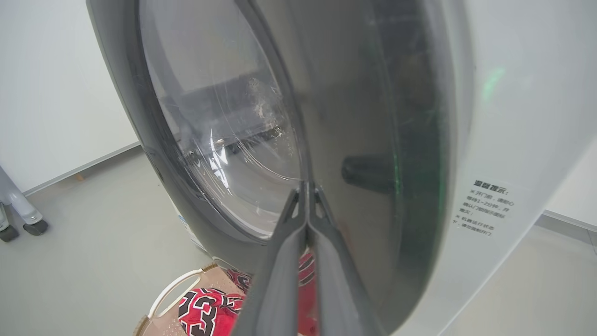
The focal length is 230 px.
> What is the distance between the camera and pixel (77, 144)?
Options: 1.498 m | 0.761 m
0.761 m
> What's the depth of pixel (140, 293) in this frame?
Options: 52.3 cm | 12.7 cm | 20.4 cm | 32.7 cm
52.3 cm
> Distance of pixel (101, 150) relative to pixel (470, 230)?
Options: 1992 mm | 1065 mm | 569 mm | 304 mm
1065 mm
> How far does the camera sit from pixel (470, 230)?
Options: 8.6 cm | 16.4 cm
16.4 cm
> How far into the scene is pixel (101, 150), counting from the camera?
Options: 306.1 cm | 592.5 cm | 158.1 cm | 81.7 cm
81.7 cm
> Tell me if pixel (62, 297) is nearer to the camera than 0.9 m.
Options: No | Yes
Yes
